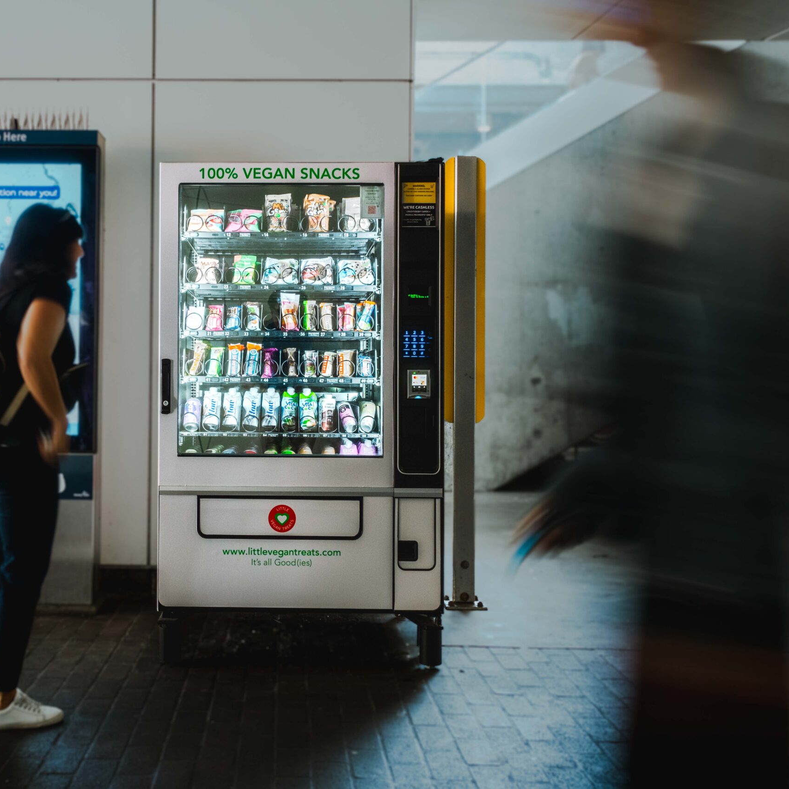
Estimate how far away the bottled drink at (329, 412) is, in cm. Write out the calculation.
Opposite edges: (328, 392), (328, 432)
Actual span ≈ 19.2 cm
Span in pixels = 432 − 392 = 40 px
Focal length ≈ 750 px
Depth = focal length × actual span ÷ span in pixels = 750 × 19.2 ÷ 40 = 360.0 cm
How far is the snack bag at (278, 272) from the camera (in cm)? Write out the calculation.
Opposite edges: (262, 270), (299, 270)
Actual span ≈ 17.7 cm
Span in pixels = 299 − 262 = 37 px
Depth = focal length × actual span ÷ span in pixels = 750 × 17.7 ÷ 37 = 358.8 cm
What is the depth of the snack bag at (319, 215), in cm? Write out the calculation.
Opposite edges: (319, 193), (319, 232)
Actual span ≈ 18.3 cm
Span in pixels = 232 − 193 = 39 px
Depth = focal length × actual span ÷ span in pixels = 750 × 18.3 ÷ 39 = 351.9 cm
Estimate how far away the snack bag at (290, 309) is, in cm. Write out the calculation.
Opposite edges: (289, 292), (289, 331)
Actual span ≈ 18.8 cm
Span in pixels = 331 − 292 = 39 px
Depth = focal length × actual span ÷ span in pixels = 750 × 18.8 ÷ 39 = 361.5 cm
